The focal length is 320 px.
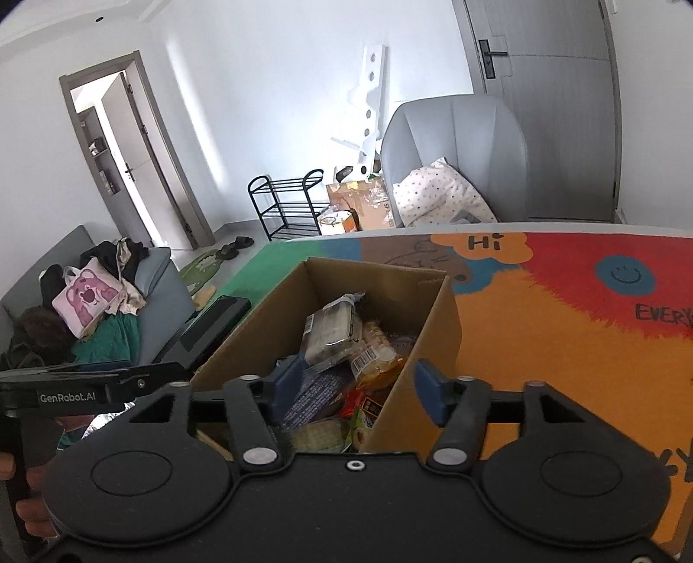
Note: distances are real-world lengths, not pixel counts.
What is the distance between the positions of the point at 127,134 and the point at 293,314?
3.233m

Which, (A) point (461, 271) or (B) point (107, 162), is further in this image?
(B) point (107, 162)

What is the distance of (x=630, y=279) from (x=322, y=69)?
1998 mm

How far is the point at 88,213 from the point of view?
171.0 centimetres

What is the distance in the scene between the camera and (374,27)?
4.631ft

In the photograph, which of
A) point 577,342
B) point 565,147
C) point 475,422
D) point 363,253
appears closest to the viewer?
point 475,422

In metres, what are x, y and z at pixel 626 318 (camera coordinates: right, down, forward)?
(0.304, 0.037, 0.268)

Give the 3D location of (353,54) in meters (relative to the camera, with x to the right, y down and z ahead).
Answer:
(-0.015, -1.374, 1.562)

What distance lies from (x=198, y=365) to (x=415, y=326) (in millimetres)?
296

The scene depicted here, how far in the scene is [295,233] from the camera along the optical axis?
2.425 meters

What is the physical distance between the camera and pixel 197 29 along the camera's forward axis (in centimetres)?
168.1

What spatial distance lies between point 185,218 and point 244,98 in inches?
51.74

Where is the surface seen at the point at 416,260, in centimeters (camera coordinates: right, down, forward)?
(8.9, -3.9, 47.2)

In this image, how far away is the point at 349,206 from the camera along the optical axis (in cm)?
188.6

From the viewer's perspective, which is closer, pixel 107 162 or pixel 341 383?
pixel 341 383

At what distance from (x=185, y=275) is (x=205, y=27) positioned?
2.052 metres

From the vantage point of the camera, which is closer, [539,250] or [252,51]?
[539,250]

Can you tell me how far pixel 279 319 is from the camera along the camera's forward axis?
309 millimetres

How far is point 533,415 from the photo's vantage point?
68 millimetres

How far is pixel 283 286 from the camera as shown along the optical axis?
31.2cm

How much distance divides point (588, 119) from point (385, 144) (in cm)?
131.9

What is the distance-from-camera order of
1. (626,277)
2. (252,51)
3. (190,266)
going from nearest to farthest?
(626,277) → (252,51) → (190,266)

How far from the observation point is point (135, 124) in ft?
7.059
